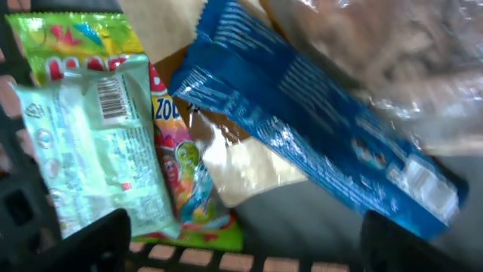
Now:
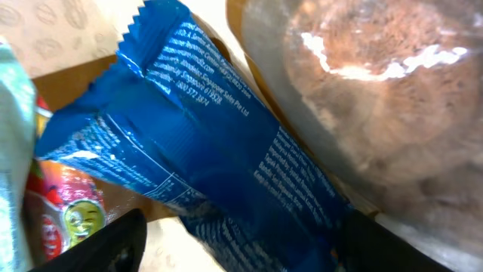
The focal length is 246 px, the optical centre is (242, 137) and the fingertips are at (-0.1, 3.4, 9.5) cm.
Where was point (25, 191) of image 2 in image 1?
[154, 145]
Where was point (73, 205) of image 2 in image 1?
[181, 145]
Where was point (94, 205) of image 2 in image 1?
[192, 144]
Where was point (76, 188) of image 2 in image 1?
[181, 135]
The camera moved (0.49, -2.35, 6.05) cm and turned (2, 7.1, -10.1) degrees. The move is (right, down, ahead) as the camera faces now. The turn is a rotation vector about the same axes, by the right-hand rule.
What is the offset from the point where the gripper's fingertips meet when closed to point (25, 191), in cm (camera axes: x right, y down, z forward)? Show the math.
In image 1: (154, 145)
Lens distortion: small
With the camera's turn undone = (154, 145) rotated by (-2, -7.1, 10.1) degrees = (117, 135)
Disparity in x = 117 − 25 = 92 px
Pixels from centre = 117 − 242 = -125 px
Depth = (focal length × move right − pixels from centre × move ahead) / disparity = (246 × 0.49 − (-125) × 6.05) / 92 = (120.54 − (-756.25)) / 92 = 876.79 / 92 = 9.5 cm
Right of the camera = (x − centre x) × depth / focal length = (25 − 242) × 9.5 / 246 = -8.4 cm
Down from the camera = (y − centre y) × depth / focal length = (191 − 137) × 9.5 / 246 = 2.1 cm
From the fingertips = (right, down, depth) − fingertips = (-8.4, 2.1, 9.5) − (-0.1, 3.4, 9.5) = (-8.3, -1.3, 0.0) cm
Between the fingers? no
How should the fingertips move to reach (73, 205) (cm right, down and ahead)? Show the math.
In image 1: (181, 145)
Lens distortion: small
With the camera's turn undone = (181, 145) rotated by (-2, -7.1, 10.1) degrees = (146, 140)
Disparity in x = 146 − 73 = 73 px
Pixels from centre = 146 − 242 = -96 px
Depth = (focal length × move right − pixels from centre × move ahead) / disparity = (246 × 0.49 − (-96) × 6.05) / 73 = (120.54 − (-580.8)) / 73 = 701.34 / 73 = 9.6 cm
Right of the camera = (x − centre x) × depth / focal length = (73 − 242) × 9.6 / 246 = -6.6 cm
Down from the camera = (y − centre y) × depth / focal length = (205 − 137) × 9.6 / 246 = 2.7 cm
From the fingertips = (right, down, depth) − fingertips = (-6.6, 2.7, 9.6) − (-0.1, 3.4, 9.5) = (-6.5, -0.7, 0.1) cm
Between the fingers? no
